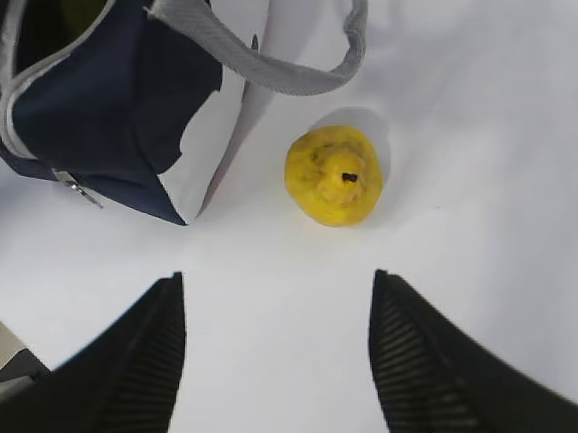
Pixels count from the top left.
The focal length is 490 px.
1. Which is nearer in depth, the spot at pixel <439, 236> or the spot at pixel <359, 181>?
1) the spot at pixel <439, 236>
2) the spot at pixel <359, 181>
2) the spot at pixel <359, 181>
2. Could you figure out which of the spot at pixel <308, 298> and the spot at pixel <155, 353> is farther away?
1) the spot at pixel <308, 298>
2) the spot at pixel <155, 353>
1) the spot at pixel <308, 298>
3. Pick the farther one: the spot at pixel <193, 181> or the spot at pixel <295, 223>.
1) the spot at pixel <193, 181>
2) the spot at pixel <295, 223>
2) the spot at pixel <295, 223>
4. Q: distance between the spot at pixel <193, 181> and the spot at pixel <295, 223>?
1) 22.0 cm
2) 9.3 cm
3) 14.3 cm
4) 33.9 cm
2) 9.3 cm
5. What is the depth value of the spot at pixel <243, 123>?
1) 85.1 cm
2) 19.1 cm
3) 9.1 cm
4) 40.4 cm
4) 40.4 cm
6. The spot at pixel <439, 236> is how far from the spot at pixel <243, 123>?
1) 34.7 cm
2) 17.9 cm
2) 17.9 cm
